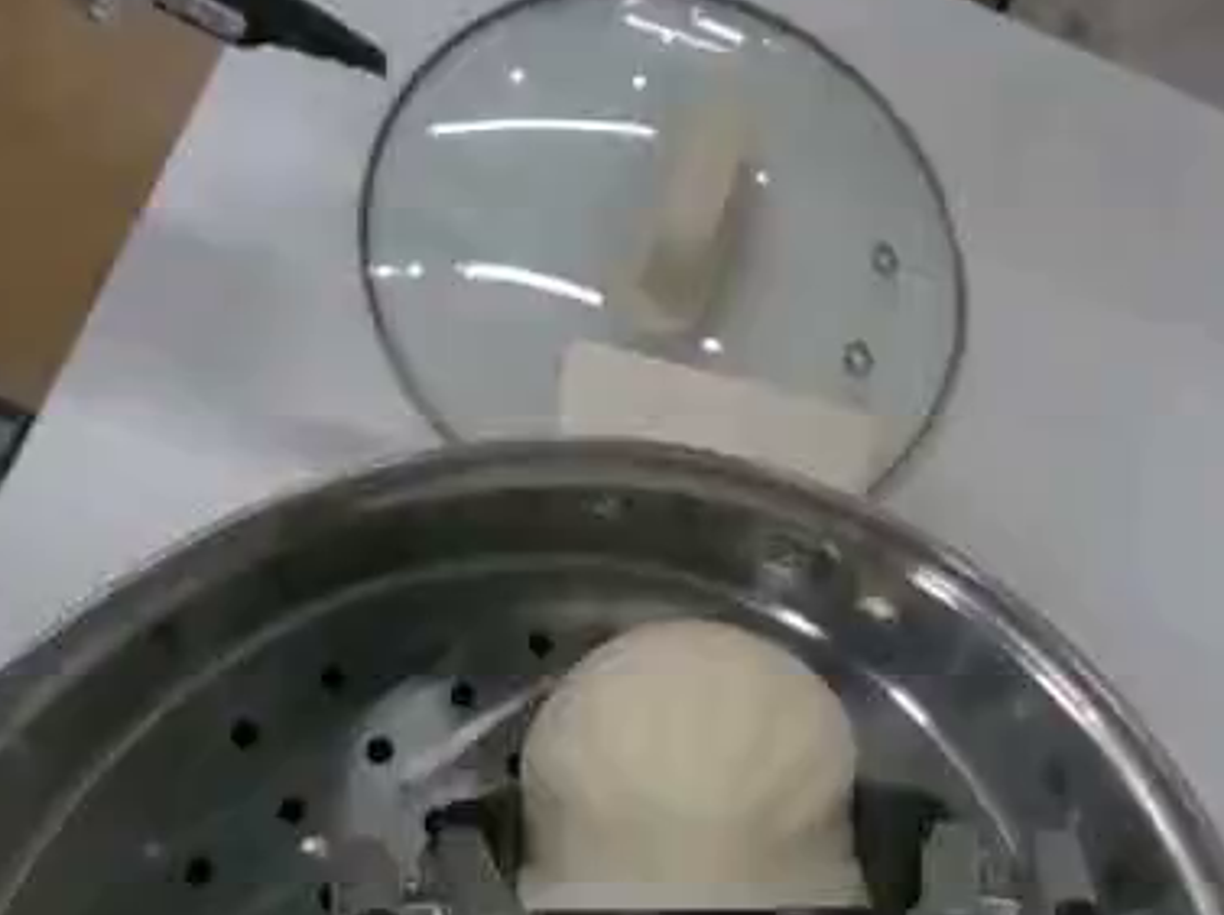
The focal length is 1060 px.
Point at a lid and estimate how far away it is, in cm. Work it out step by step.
Pixel: (615, 170)
Endpoints: (366, 193), (955, 247)
Size in the image = √((955 - 366)² + (247 - 193)²) = 591 px
Physical size ≈ 27.4 cm
Depth = focal length × physical size / size in the image = 1060 × 27.4 / 591 = 49.1 cm
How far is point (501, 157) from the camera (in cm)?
48.2
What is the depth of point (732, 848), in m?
0.181
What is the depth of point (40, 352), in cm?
110.7
